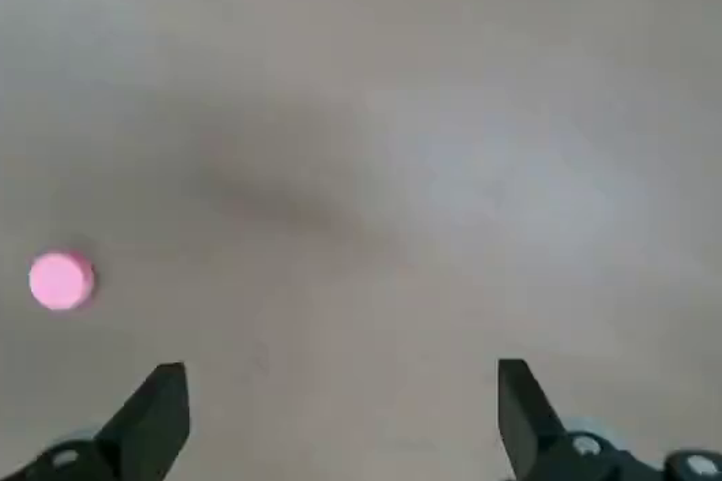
the cap physical width	44 millimetres
camera-to-cap distance	373 millimetres
